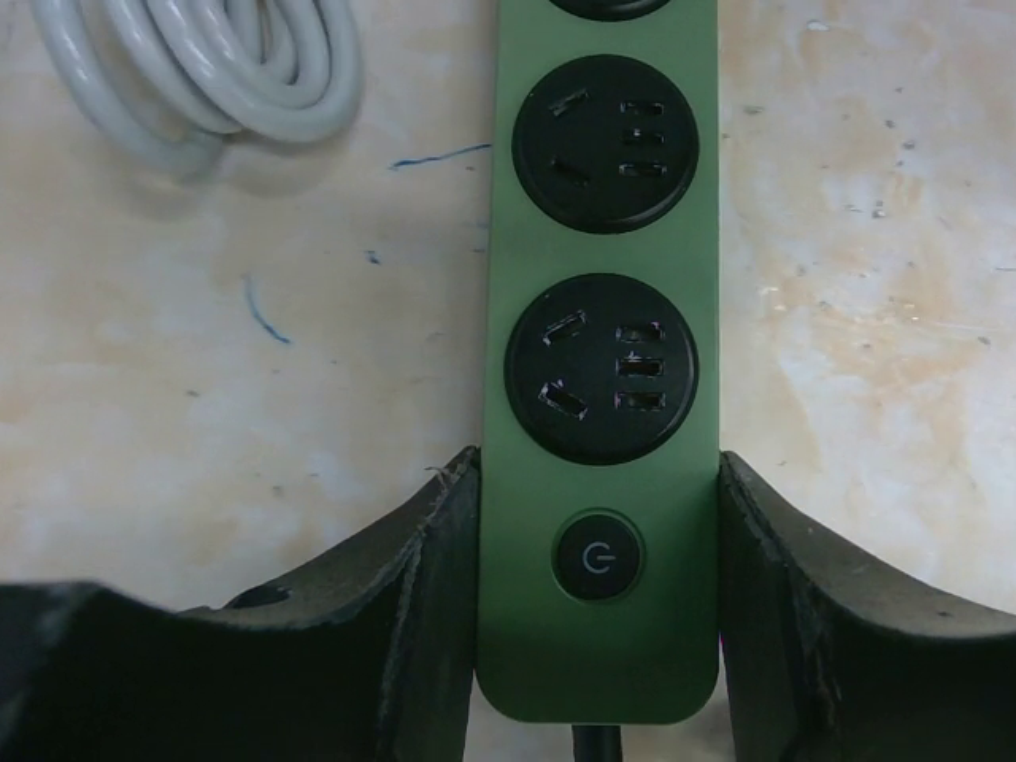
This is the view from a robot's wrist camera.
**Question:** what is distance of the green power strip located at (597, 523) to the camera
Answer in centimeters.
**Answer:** 12.5 cm.

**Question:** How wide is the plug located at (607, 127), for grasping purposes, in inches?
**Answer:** 1.4 in.

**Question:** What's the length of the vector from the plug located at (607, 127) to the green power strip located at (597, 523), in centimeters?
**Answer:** 7.5 cm.

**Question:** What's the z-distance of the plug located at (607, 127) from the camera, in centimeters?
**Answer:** 13.2 cm.

